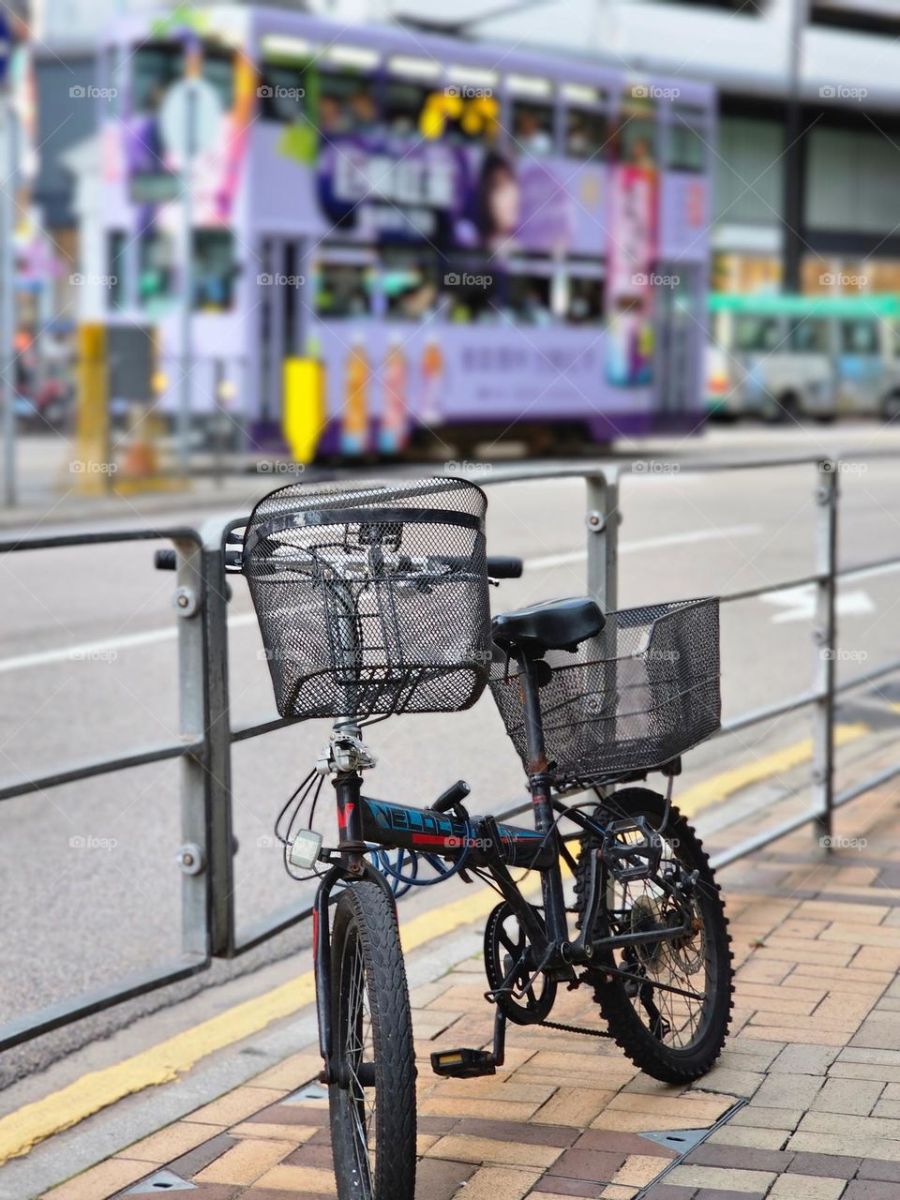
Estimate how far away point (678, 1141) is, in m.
3.289
